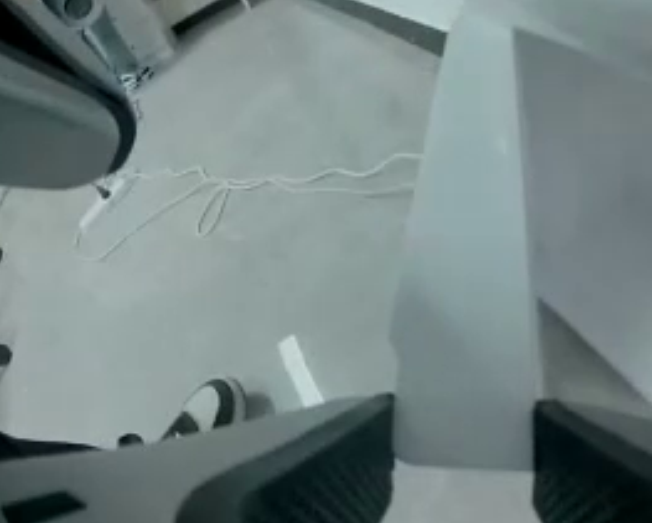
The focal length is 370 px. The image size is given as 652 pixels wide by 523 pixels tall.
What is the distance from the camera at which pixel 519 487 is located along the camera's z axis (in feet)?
1.234

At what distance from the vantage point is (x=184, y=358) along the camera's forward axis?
0.742 metres

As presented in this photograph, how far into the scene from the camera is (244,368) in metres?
0.664

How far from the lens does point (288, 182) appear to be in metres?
0.893

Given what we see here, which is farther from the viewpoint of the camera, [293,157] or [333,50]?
[333,50]

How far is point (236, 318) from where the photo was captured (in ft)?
2.399

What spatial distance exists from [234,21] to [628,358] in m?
2.681

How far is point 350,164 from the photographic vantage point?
2.706 feet

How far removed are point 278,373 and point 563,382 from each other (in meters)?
0.430

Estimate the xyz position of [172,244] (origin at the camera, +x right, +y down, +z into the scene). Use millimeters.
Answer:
(-383, -37, 970)

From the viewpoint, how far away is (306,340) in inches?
24.88

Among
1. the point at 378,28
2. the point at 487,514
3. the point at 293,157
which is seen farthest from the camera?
the point at 378,28

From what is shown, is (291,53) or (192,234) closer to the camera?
(192,234)

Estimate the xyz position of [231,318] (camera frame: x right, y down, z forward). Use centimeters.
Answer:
(-17.7, 10.6, 73.8)

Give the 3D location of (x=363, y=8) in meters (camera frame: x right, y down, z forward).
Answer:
(0.082, -0.968, 1.274)

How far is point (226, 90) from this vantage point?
1.445 m

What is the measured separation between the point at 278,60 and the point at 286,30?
14.33 inches

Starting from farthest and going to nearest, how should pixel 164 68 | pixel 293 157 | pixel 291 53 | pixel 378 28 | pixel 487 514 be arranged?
pixel 164 68, pixel 291 53, pixel 378 28, pixel 293 157, pixel 487 514

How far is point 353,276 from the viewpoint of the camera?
2.142 feet

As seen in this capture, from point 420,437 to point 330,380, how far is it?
19.04 inches

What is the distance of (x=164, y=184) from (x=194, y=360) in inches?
25.98

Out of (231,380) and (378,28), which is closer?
(231,380)

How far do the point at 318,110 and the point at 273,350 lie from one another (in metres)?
0.688
